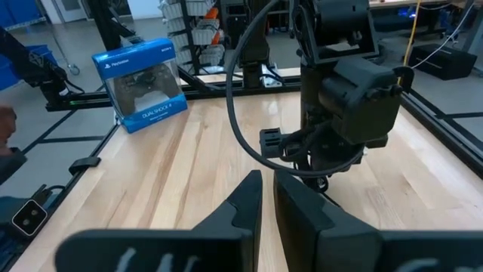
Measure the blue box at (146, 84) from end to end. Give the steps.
True span ≈ 18.5 cm
Edge pixels: (130, 46), (161, 120)
Apparent span = √((161 − 130)² + (120 − 46)²) = 80 px
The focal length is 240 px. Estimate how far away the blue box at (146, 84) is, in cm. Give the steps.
Depth = focal length × true span ÷ apparent span = 240 × 18.5 ÷ 80 = 55.5 cm
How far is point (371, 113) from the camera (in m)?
0.22
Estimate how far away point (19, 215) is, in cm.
35.6
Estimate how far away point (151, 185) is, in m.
0.45
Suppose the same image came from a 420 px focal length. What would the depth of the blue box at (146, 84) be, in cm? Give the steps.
Depth = focal length × true span ÷ apparent span = 420 × 18.5 ÷ 80 = 97.1 cm
